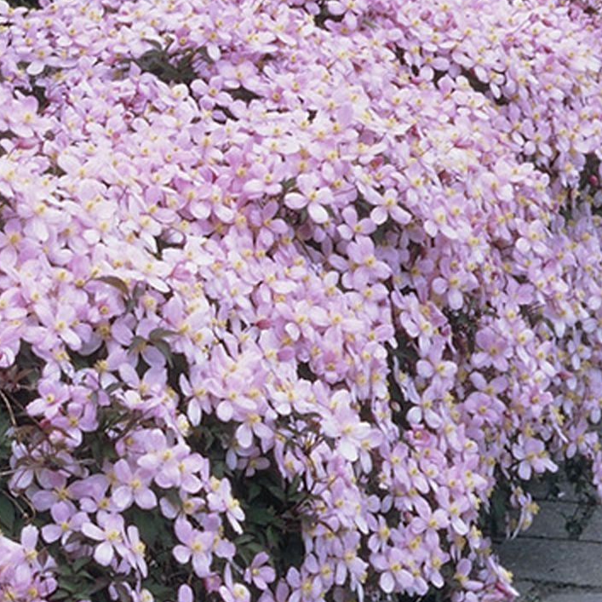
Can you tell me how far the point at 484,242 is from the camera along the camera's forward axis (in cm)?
324

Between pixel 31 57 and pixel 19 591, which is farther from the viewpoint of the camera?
pixel 31 57

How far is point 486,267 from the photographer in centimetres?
320

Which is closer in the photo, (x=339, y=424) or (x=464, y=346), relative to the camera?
(x=339, y=424)

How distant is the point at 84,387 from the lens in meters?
2.25

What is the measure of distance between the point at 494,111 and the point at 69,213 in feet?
4.63

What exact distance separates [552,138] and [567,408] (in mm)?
675

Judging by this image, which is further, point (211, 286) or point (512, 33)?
point (512, 33)

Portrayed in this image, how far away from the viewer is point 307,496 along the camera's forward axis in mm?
2454

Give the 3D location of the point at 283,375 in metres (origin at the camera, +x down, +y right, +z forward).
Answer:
(0.12, -0.03, 2.57)

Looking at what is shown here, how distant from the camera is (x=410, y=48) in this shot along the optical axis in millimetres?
3760

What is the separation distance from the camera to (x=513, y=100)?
3841 millimetres

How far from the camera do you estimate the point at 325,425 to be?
2516mm

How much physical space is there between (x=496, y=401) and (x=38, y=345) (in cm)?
117

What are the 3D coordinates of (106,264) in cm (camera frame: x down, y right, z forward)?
(-5, -29, 239)

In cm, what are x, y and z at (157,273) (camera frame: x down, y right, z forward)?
(-4, -21, 240)

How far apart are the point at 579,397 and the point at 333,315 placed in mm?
1096

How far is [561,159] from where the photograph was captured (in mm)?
3771

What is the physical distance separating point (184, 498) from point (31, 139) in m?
0.88

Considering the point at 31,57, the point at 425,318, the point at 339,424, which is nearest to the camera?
the point at 339,424

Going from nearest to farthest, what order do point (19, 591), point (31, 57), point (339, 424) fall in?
point (19, 591) < point (339, 424) < point (31, 57)

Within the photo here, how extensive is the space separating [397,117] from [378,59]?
0.35m

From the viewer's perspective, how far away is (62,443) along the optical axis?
215 centimetres
